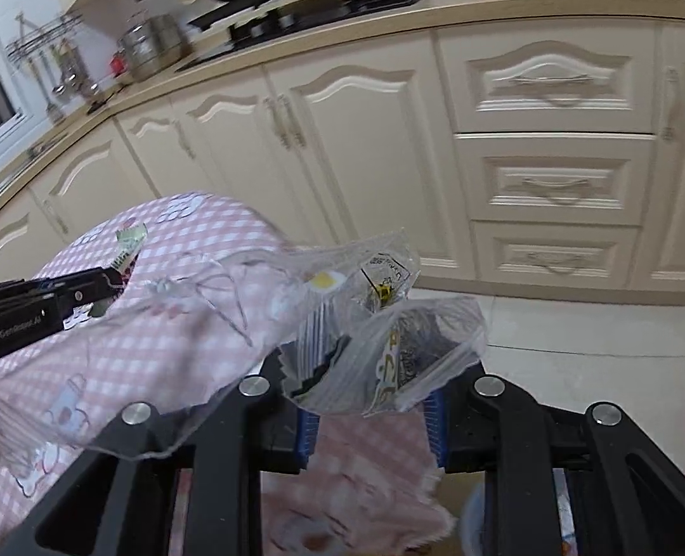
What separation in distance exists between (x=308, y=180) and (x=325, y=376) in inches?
37.32

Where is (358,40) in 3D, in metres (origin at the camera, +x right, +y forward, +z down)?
(0.024, 0.638, -0.442)

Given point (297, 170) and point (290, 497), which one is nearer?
point (290, 497)

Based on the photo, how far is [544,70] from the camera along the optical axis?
0.528 m

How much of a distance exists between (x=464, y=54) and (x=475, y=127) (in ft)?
0.490

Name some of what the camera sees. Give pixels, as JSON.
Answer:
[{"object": "clear crinkly plastic bag", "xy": [358, 331]}]

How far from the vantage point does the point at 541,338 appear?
911mm

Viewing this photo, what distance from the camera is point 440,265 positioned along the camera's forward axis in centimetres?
103.3

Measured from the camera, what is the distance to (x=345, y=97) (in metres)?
0.752

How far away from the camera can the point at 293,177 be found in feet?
3.312

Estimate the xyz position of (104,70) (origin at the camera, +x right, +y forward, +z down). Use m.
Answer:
(-1.249, 1.522, -0.986)

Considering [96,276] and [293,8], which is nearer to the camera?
[96,276]

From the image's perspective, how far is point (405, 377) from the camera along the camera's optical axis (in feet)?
0.306

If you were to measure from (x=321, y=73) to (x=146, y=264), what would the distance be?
1.833 feet

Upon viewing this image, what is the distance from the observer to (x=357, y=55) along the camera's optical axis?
2.174 feet

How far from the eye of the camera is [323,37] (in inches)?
25.78

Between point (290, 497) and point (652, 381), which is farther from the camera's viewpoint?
point (652, 381)

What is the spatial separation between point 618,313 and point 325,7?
113.9cm
